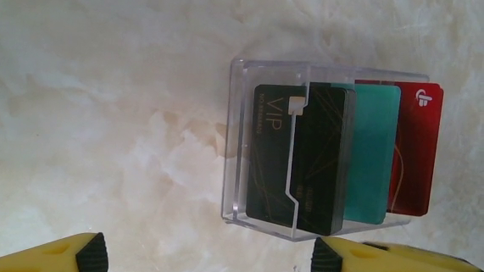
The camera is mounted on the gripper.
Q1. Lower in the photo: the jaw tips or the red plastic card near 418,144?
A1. In the photo, the jaw tips appear lower than the red plastic card near 418,144.

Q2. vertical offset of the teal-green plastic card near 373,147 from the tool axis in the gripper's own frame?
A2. It's 2.7 cm down.

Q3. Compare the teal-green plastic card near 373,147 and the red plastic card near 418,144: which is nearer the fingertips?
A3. The teal-green plastic card.

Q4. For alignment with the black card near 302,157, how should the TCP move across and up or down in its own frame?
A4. Go 5.4 cm right and 2.9 cm down.

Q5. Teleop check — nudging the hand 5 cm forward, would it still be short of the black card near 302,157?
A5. Yes

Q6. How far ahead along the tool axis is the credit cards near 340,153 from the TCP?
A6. 9.3 cm from the fingertips.

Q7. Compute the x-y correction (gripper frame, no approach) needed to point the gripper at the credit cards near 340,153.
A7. Shift 7.3 cm right and 2.2 cm down.

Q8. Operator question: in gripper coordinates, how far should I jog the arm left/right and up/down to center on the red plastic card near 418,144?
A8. Move 13.7 cm right and 3.2 cm down.

